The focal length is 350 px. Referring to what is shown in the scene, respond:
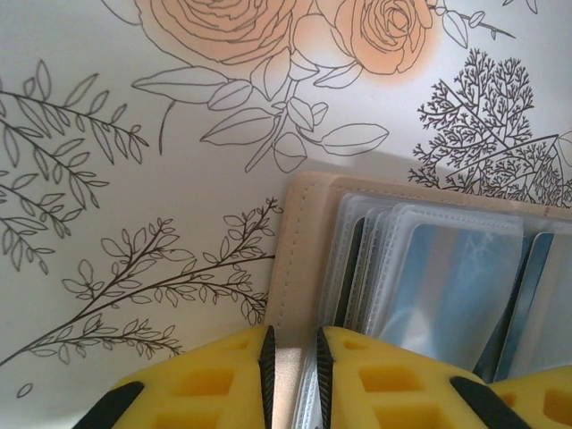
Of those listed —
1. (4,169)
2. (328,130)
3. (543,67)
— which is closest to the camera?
(4,169)

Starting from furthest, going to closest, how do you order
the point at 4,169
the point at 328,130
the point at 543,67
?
the point at 543,67
the point at 328,130
the point at 4,169

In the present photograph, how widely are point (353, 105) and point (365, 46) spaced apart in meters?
0.015

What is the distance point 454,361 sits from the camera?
0.352ft

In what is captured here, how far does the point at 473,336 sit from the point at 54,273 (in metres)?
0.115

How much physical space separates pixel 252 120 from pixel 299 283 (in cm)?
4.5

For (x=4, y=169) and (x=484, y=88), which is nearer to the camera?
(x=4, y=169)

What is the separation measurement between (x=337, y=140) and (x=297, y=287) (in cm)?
4.1

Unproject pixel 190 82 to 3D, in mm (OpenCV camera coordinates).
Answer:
(-21, -29, 75)

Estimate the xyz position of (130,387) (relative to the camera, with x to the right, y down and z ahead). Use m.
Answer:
(-0.028, 0.030, 0.061)

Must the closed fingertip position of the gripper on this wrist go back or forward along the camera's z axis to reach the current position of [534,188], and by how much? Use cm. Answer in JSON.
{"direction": "forward", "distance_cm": 3.0}

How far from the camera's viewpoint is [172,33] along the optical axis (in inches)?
2.83

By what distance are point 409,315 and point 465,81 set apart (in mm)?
69

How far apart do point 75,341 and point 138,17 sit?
73 mm

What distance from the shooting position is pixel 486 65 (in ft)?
0.337

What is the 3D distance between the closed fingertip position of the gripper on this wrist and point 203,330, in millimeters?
25

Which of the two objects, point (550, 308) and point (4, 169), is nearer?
point (4, 169)

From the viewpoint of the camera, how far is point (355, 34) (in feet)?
0.282

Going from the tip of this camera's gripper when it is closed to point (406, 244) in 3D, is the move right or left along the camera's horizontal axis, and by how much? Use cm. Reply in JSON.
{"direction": "right", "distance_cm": 2.7}

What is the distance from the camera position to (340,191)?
9.2 cm

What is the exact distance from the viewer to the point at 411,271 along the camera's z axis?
90 mm

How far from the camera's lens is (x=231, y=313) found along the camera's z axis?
3.66 inches

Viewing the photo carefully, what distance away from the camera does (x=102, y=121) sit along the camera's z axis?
0.234ft

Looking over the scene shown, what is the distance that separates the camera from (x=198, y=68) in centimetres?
7.5

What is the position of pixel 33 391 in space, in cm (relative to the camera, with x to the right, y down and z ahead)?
(-5.9, 4.1, 8.0)

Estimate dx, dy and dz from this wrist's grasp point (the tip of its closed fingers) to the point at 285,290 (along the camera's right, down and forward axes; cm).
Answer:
(-0.3, -1.3, 0.2)

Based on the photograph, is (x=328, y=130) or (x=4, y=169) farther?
(x=328, y=130)
